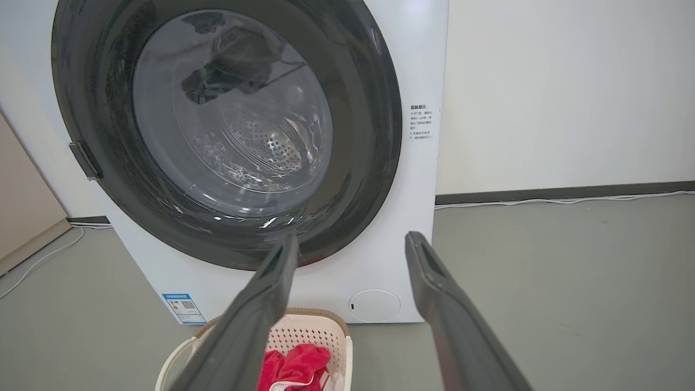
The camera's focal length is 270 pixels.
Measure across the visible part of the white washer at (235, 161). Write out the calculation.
Actual size ≈ 51.8 cm
Edge pixels: (79, 161), (436, 161)
Size in pixels = 436 - 79 = 357 px
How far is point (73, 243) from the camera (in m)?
1.040
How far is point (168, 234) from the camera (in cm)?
44.4
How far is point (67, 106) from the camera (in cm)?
34.0
